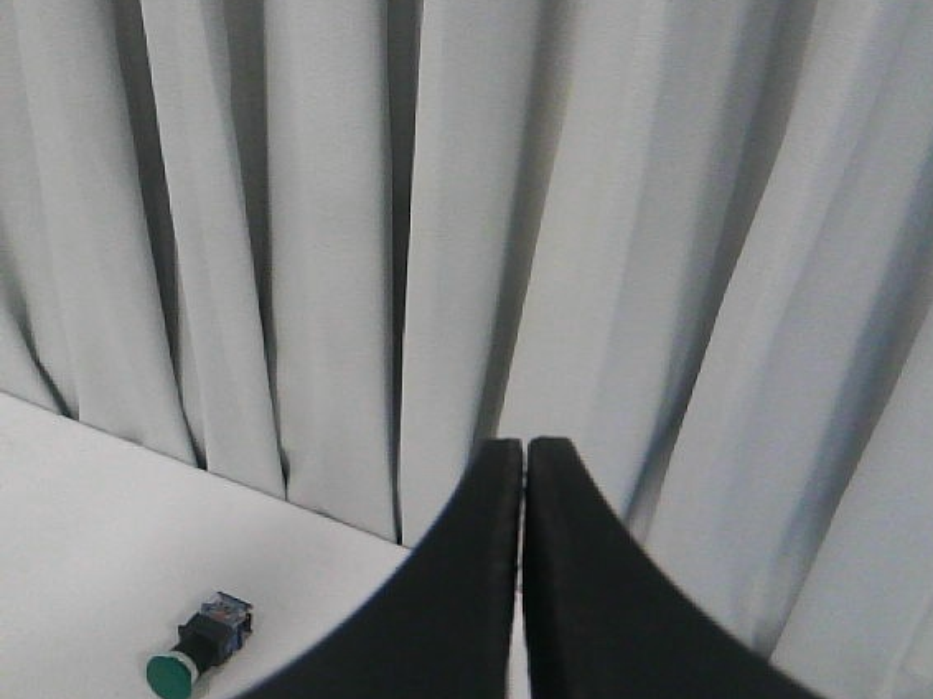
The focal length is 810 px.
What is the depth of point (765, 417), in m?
0.531
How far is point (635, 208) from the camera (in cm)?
48.8
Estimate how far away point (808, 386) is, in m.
0.519
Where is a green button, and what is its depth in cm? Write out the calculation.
Position in the image: (167, 675)
Opposite edges: (147, 678), (190, 678)
Apparent size = 190 − 147 = 43 px
Actual size ≈ 3.1 cm
Distance from the camera = focal length × actual size / apparent size = 810 × 3.1 / 43 = 58.4 cm
